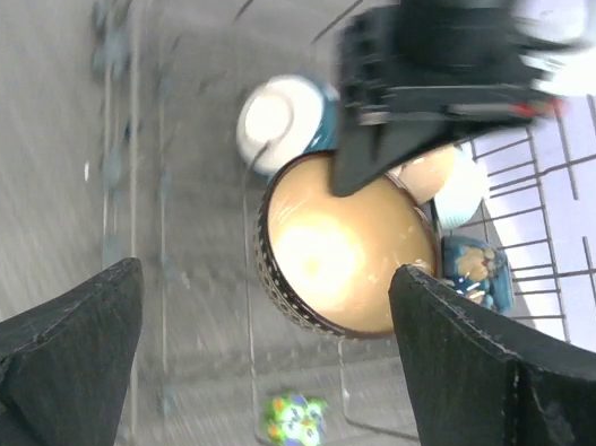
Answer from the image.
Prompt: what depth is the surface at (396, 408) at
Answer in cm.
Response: About 61.8 cm.

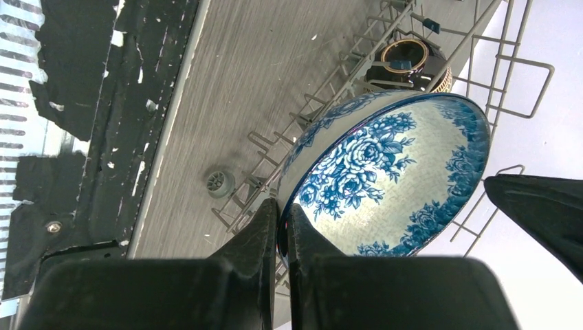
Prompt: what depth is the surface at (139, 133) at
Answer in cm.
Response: About 28.2 cm.

